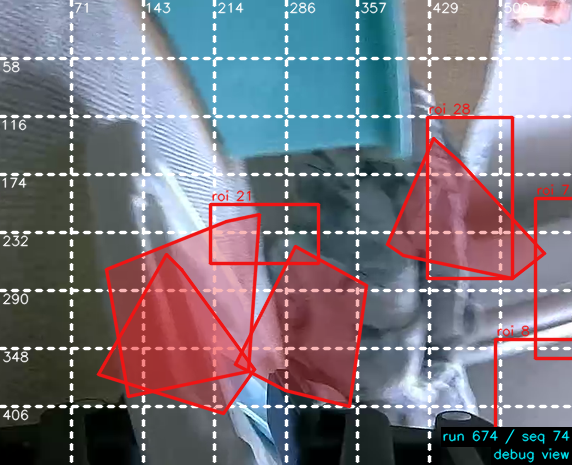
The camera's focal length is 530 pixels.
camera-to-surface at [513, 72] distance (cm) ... 106
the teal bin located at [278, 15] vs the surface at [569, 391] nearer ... teal bin located at [278, 15]
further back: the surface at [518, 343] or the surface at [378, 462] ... surface at [518, 343]
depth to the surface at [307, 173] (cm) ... 63
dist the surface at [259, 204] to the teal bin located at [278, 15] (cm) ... 27
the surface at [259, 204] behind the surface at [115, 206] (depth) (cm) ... 40
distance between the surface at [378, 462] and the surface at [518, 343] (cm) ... 154
